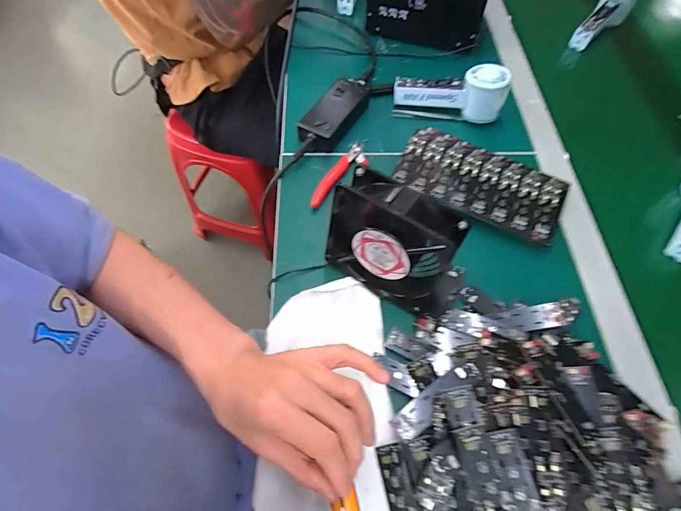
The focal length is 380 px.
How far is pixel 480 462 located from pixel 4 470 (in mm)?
305

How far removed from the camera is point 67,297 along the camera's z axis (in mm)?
263

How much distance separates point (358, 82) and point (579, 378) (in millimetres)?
454

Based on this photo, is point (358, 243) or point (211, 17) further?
point (211, 17)

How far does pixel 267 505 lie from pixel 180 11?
76.5 centimetres

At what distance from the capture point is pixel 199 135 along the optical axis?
0.84m

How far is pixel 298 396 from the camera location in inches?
10.38

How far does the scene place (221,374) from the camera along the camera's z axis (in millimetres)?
301

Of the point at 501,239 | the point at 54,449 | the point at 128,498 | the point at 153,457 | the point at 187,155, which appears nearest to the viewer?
the point at 54,449

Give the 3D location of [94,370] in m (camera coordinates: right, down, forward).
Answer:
(-0.186, 0.087, 0.284)

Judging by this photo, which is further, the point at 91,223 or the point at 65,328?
the point at 91,223

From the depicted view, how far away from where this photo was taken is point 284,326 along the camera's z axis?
1.293 ft

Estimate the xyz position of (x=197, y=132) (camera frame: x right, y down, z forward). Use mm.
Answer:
(-317, -274, 834)

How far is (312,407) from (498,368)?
193 millimetres

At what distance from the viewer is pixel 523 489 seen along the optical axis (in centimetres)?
28.3

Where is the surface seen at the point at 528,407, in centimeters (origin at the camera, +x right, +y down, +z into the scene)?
(15.3, 12.3, 30.6)

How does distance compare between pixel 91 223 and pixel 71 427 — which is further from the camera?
pixel 91 223

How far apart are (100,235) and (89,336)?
0.330 feet

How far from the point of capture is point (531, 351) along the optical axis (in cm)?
34.8

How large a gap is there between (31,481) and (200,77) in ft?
2.42

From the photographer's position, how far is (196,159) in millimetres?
979

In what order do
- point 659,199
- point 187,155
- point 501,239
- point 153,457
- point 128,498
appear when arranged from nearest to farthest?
point 128,498 < point 153,457 < point 501,239 < point 659,199 < point 187,155

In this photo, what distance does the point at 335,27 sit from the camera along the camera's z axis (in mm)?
652
